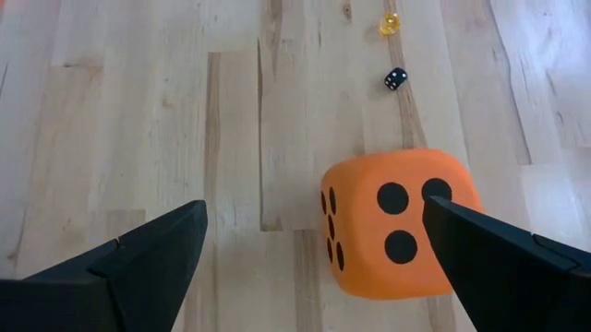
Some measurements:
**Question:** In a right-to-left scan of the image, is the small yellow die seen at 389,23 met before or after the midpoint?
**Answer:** before

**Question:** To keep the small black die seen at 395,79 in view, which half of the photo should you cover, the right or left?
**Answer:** left

